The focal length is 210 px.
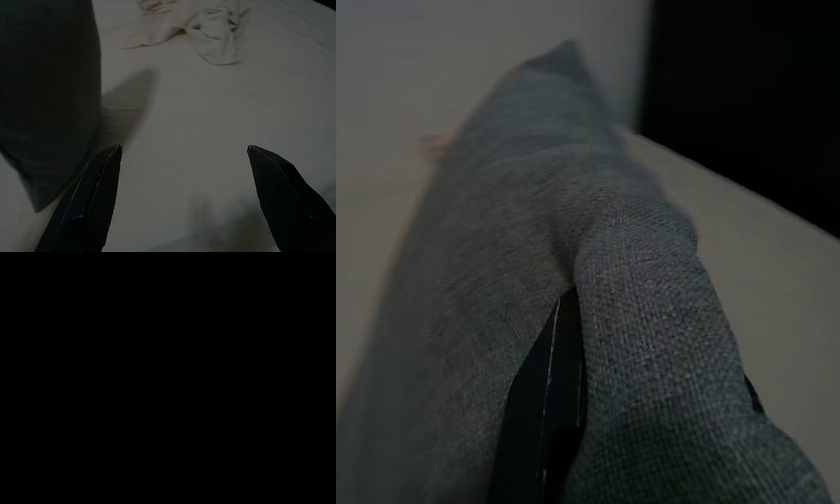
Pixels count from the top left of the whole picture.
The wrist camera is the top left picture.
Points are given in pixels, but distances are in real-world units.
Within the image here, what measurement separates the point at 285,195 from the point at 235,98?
419 millimetres

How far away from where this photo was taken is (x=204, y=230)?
344 mm

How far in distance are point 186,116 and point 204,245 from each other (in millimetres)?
255

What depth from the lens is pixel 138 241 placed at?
1.171 feet

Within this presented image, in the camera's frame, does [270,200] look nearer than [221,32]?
Yes

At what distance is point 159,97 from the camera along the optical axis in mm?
547

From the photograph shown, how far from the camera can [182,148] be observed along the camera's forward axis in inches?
17.06

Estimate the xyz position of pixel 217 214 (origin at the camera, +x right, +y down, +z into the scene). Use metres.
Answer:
(0.081, 0.149, 0.348)

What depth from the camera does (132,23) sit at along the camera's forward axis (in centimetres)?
87.8

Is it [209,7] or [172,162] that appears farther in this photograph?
[209,7]

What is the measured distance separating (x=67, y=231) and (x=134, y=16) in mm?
956

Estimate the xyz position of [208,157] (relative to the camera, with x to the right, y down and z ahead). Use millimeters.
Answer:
(77, 65, 406)

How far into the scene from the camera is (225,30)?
0.59 meters

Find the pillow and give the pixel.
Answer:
(48, 78)

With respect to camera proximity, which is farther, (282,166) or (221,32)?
(221,32)

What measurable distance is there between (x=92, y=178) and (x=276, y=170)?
0.07 meters

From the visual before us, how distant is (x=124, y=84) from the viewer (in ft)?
2.05

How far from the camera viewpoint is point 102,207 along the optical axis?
7.9 centimetres
